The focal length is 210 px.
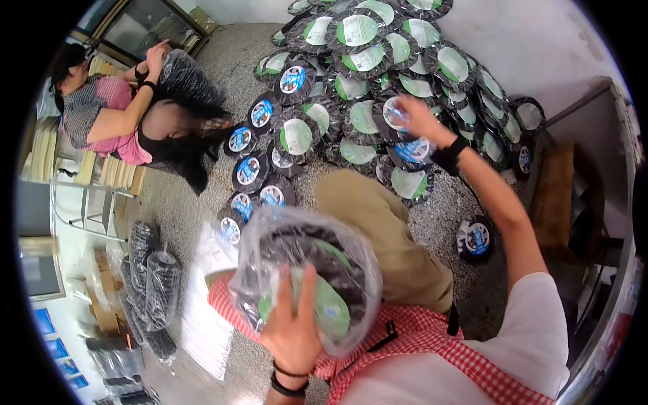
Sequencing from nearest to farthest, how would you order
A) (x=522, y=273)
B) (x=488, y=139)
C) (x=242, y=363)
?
(x=522, y=273) < (x=488, y=139) < (x=242, y=363)

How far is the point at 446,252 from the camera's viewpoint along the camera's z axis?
2.351 feet

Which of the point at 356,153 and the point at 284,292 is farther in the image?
the point at 356,153

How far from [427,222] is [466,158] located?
48.1 cm

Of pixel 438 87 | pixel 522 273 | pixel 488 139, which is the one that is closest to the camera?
pixel 522 273

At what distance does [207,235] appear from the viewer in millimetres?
885

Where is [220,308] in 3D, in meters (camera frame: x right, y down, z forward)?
(-0.237, 0.207, 0.351)

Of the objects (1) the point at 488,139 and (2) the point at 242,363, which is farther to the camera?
(2) the point at 242,363

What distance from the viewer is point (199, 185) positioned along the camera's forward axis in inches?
36.46

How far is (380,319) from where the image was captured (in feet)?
1.240

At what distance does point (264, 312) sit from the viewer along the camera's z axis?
0.263 m

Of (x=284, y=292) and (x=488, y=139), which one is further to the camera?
(x=488, y=139)

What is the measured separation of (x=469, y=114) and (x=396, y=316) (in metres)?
0.723

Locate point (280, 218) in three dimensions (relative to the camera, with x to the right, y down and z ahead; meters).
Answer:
(-0.073, 0.012, 0.281)

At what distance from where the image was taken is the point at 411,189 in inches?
27.63

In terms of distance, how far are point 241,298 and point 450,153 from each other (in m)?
0.460

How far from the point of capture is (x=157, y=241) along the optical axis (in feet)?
3.167

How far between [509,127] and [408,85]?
18.47 inches

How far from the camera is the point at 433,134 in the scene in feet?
1.075

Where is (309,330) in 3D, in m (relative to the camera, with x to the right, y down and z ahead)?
(-0.028, 0.140, 0.210)

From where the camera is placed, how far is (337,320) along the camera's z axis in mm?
241

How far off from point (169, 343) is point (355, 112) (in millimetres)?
1951

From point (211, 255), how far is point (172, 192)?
0.505 m
